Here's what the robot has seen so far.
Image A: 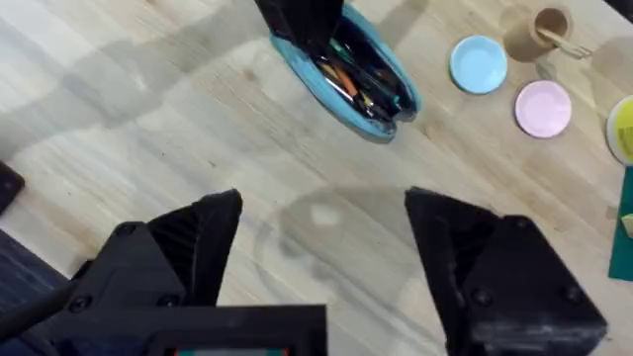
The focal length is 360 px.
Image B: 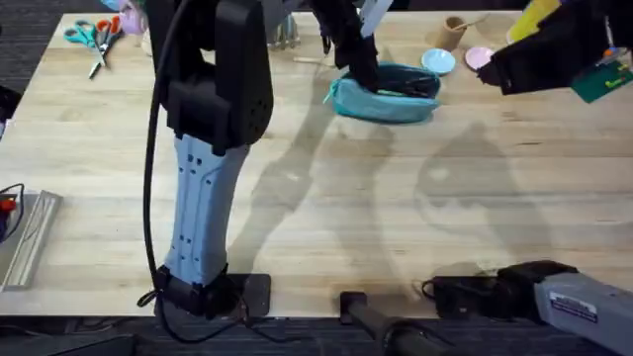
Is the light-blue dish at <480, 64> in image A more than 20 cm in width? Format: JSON {"value": false}
